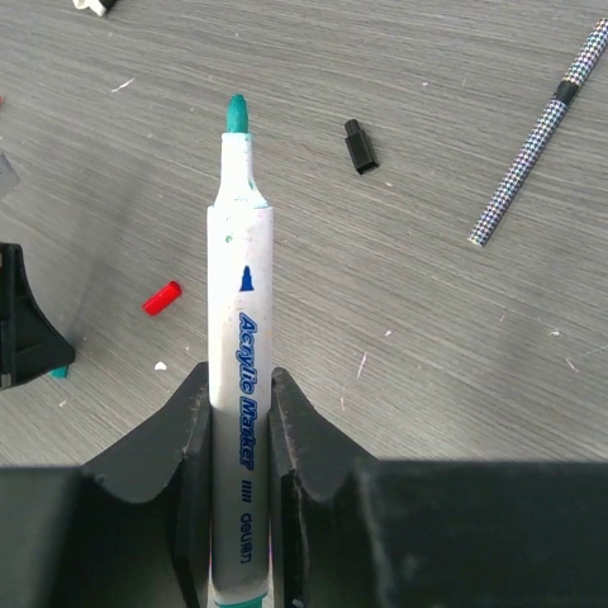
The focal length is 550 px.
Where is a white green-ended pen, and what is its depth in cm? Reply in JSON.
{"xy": [240, 212], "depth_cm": 10.1}
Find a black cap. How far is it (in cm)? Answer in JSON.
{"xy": [359, 146], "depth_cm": 33.5}
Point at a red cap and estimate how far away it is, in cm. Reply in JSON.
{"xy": [157, 303], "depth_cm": 40.3}
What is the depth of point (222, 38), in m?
0.413
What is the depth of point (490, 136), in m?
0.307
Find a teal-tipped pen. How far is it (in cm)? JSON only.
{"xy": [236, 126], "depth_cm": 10.1}
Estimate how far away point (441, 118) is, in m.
0.322
